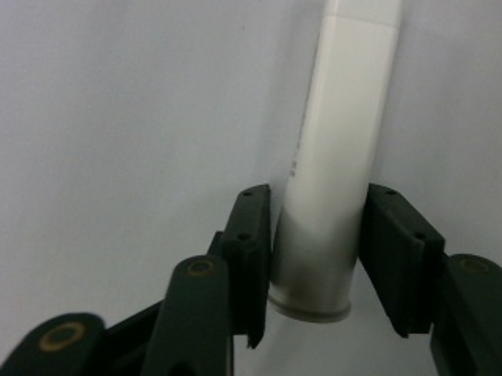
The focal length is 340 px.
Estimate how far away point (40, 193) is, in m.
0.119
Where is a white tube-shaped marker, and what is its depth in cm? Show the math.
Location: (314, 254)
Edges: (298, 151), (371, 163)
Span in pixels = √((371 - 298)² + (163 - 151)²) = 74 px
Real span ≈ 1.7 cm
Distance from the camera = focal length · real span / span in pixels = 340 · 1.7 / 74 = 7.8 cm
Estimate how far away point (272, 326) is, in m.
0.119
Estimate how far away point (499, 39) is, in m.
0.099
